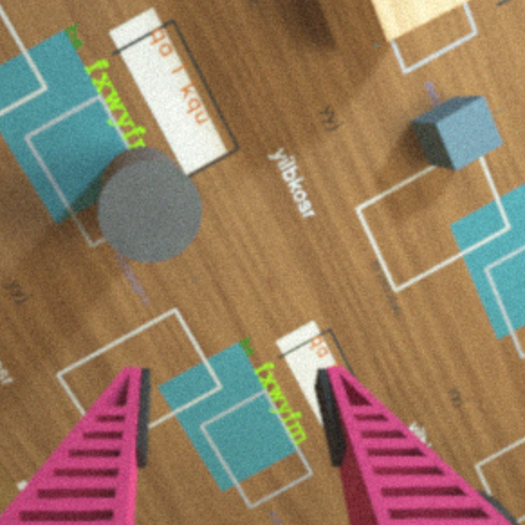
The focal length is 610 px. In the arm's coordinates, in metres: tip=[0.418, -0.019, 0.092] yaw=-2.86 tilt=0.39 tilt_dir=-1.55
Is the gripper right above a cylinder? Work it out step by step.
Cylinder: at (148, 206)
Going straight down, the gripper lands at: (169, 228)
Gap right in the image ~ -0.010 m
Gap up in the image ~ 0.010 m
Image right, in the arm's axes = (cos(yaw), sin(yaw)) = (cos(-2.86), sin(-2.86)) = (-0.961, -0.278)
Image up, in the arm's axes = (-sin(yaw), cos(yaw)) = (0.278, -0.961)
Move = gap right * image right + gap up * image up = -0.010 * (-0.961, -0.278) + 0.010 * (0.278, -0.961) = (0.012, -0.007) m
Target = tip + move = (0.418, -0.019) + (0.012, -0.007) = (0.430, -0.026) m
Distance to move = sqrt(0.012**2 + (-0.007)**2) = 0.014 m
Lined up (within 0.02 m)? 0.014 < 0.02, so yes
